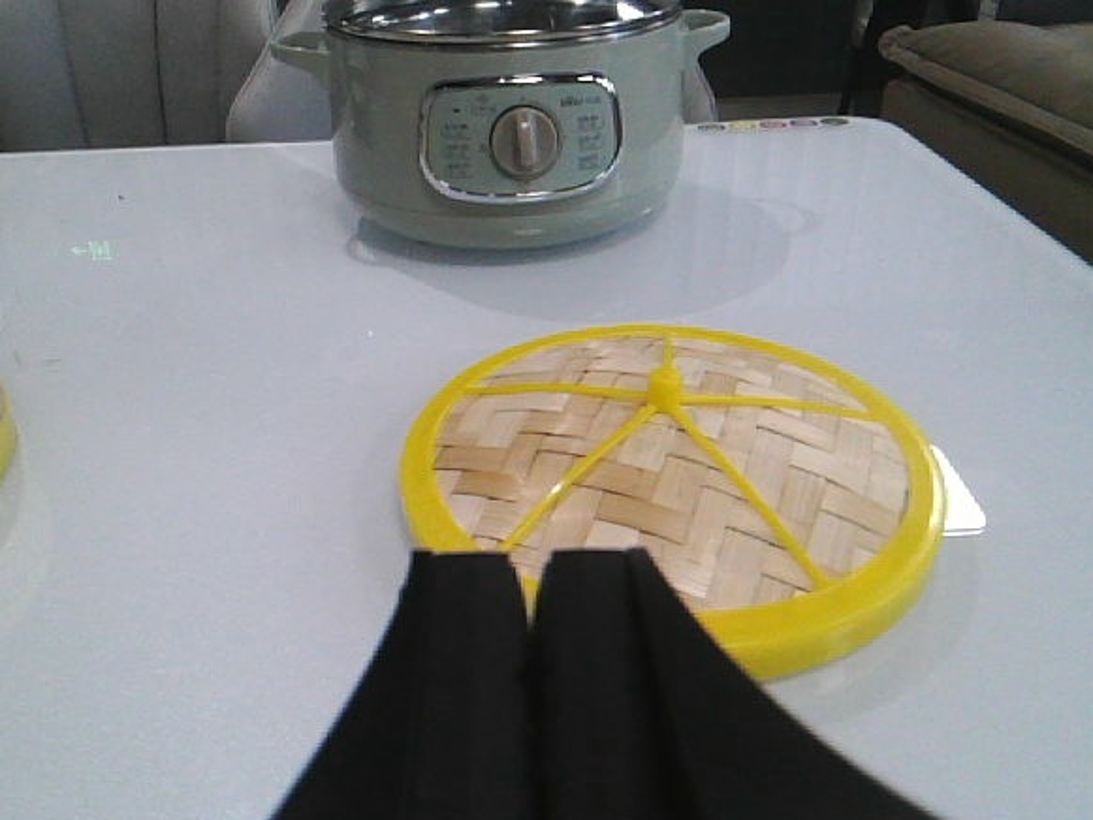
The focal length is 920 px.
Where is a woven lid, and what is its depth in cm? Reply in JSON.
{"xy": [668, 486], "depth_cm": 34.2}
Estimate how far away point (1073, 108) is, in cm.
118.9
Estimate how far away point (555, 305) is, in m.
0.549
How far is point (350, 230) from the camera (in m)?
0.661
